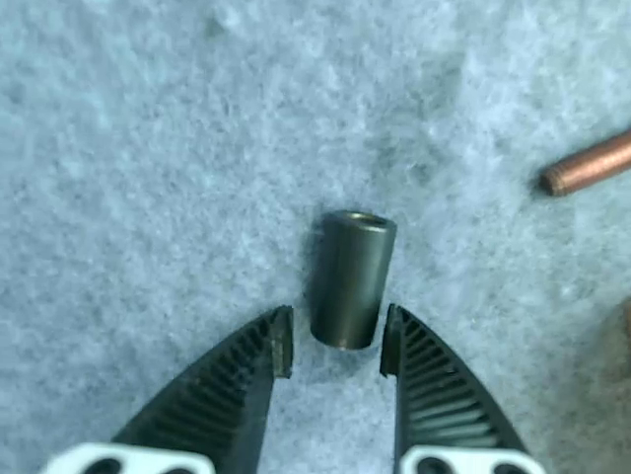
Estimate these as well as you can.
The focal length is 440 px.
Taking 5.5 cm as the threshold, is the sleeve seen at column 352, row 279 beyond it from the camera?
yes
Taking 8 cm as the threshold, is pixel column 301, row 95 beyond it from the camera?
yes
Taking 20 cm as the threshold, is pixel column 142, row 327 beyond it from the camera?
no
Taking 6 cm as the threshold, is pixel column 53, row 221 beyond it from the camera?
yes
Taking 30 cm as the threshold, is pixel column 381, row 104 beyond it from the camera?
no
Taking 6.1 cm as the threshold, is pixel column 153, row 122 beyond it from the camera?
yes
